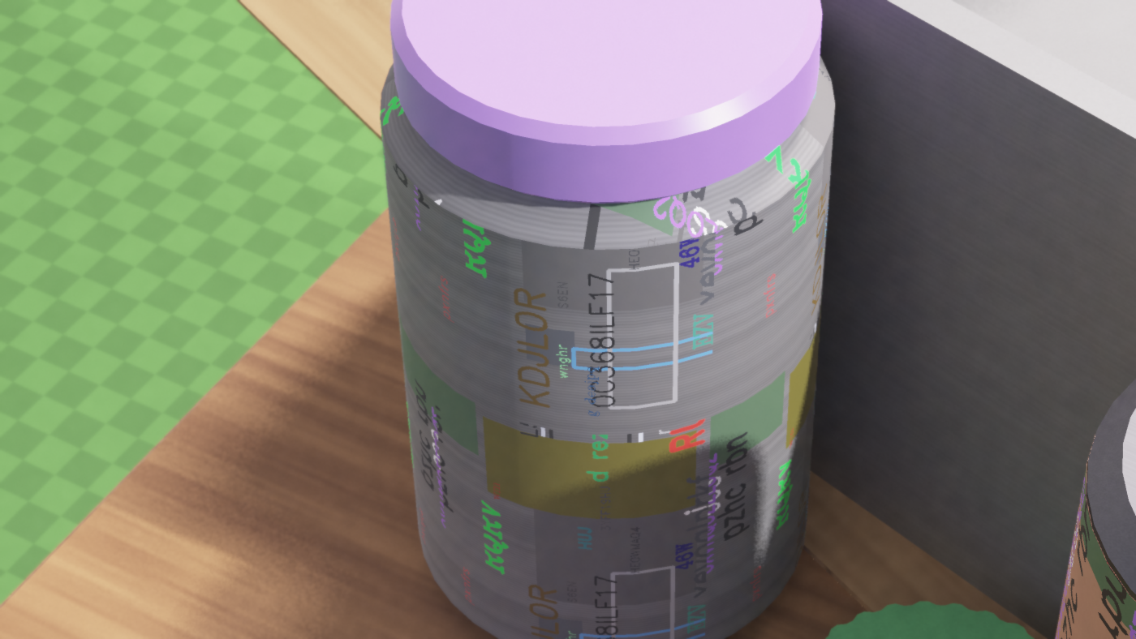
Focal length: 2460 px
Question: distance camera the surface at (637, 536)
Round it.
Answer: 0.42 m

Question: What is the depth value of the surface at (202, 145)? Round it.
Answer: 2.03 m

Question: How far into the scene is the surface at (1062, 302), counting from the camera? Round it.
Answer: 0.40 m

Question: How far into the scene is the surface at (956, 375), counting from the camera? Round it.
Answer: 0.43 m

Question: Report the depth value at the surface at (766, 479). Round it.
Answer: 0.43 m

Question: What is the direct line distance between the surface at (637, 536) and the surface at (864, 57)? Round it.
Answer: 0.09 m

